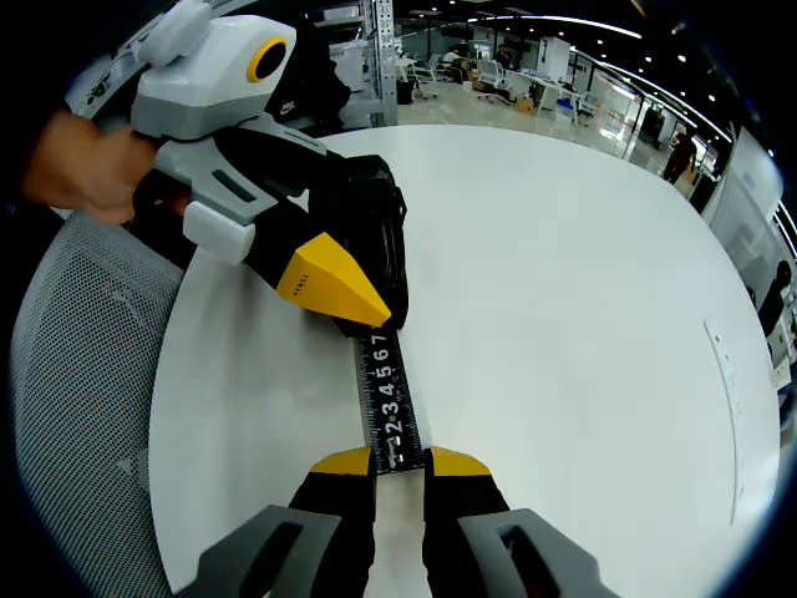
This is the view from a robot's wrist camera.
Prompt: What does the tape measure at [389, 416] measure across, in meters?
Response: Around 0.024 meters.

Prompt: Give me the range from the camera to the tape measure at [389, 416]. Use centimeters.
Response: Around 11.6 centimeters.

